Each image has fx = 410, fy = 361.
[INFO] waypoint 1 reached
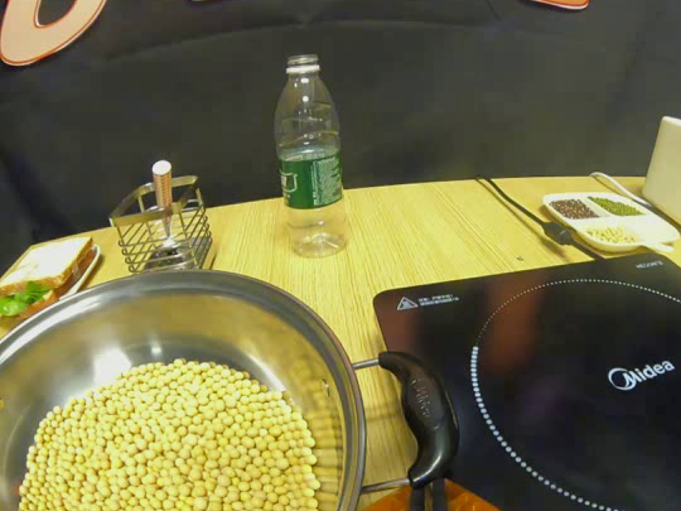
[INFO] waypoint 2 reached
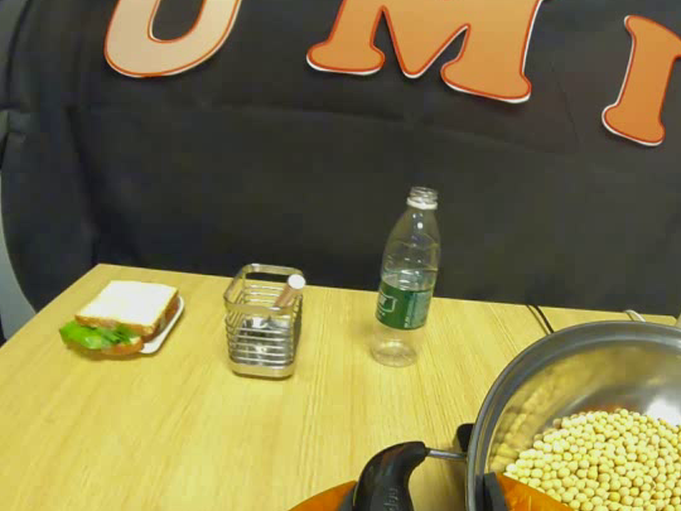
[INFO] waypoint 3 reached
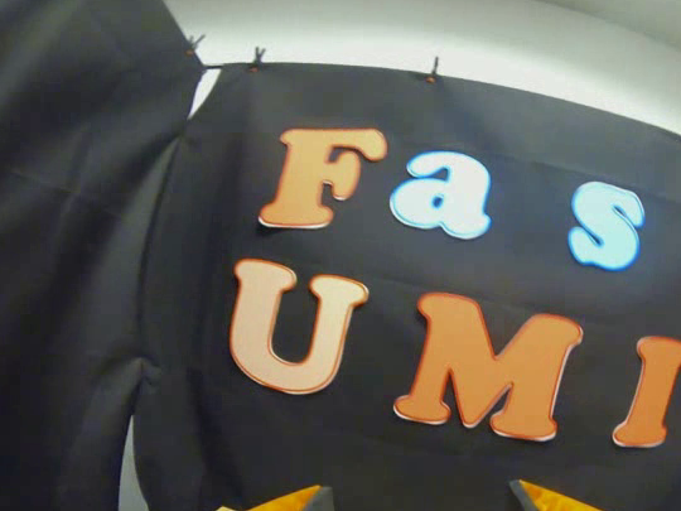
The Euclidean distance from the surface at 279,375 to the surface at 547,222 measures 742 mm.
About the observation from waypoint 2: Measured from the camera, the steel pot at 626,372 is 202 mm away.
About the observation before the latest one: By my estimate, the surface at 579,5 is 490 mm from the camera.
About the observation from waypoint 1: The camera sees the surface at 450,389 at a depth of 182 mm.
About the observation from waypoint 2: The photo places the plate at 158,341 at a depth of 446 mm.
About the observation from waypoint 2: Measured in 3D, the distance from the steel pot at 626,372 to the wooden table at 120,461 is 414 mm.
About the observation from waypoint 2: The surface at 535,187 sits 636 mm from the camera.
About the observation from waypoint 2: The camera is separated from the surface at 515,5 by 505 mm.
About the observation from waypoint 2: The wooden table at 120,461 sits 277 mm from the camera.
